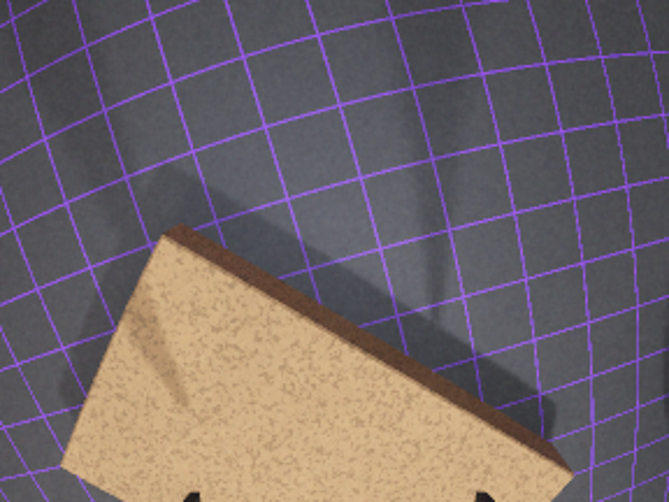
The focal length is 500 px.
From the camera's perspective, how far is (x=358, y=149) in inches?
5.77

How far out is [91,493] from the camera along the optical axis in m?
0.17

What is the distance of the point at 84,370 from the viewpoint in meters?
0.15

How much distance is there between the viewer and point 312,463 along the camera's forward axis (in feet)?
0.46

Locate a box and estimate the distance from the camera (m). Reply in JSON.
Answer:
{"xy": [300, 435], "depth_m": 0.139}

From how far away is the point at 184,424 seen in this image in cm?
13.6

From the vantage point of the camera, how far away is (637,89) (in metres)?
0.15

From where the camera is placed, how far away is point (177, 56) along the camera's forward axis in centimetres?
13.8
